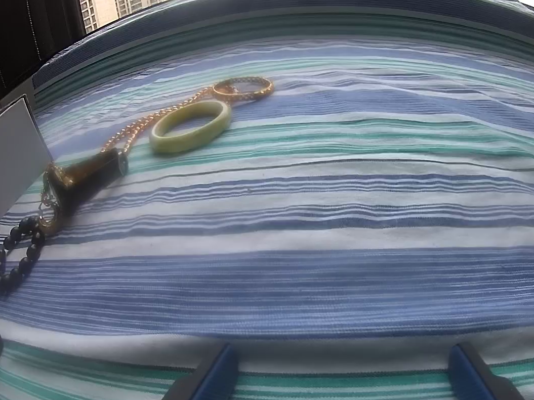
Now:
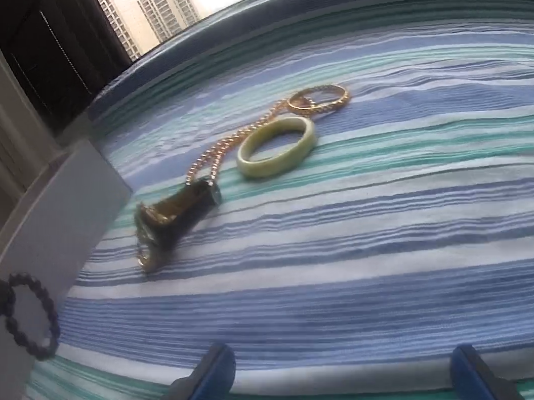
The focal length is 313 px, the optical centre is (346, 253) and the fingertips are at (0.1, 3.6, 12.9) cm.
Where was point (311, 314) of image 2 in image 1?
[184, 283]
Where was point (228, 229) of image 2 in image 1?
[126, 199]
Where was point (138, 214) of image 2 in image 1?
[47, 174]
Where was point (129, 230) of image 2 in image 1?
[39, 195]
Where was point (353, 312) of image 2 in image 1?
[225, 285]
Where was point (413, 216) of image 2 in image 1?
[305, 198]
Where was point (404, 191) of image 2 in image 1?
[301, 175]
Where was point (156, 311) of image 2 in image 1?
[45, 275]
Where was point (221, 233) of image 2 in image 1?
[119, 202]
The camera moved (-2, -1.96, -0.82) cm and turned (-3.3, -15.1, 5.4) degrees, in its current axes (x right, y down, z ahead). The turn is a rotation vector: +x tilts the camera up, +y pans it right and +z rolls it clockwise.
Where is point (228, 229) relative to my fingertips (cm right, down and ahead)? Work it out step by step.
Same point in image 1: (126, 199)
Lens distortion: too large to triangulate
Estimated depth: about 21.7 cm
Right of the camera: about -8.7 cm
Down from the camera: about -1.7 cm
Offset = (right, down, depth) - fingertips = (-8.7, -1.7, 21.7) - (0.1, 3.6, 12.9) = (-8.8, -5.3, 8.8) cm
Between the fingers? no
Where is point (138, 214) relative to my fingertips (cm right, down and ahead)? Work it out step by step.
Same point in image 1: (47, 174)
Lens distortion: too large to triangulate
Estimated depth: about 21.4 cm
Right of the camera: about -17.1 cm
Down from the camera: about -3.2 cm
Offset = (right, down, depth) - fingertips = (-17.1, -3.2, 21.4) - (0.1, 3.6, 12.9) = (-17.2, -6.8, 8.5) cm
Between the fingers? no
